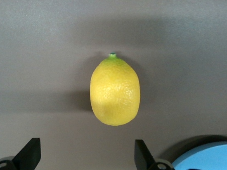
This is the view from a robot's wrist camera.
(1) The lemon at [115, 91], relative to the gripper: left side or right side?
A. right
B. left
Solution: A
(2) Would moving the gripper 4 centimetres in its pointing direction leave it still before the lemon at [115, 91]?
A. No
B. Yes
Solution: A
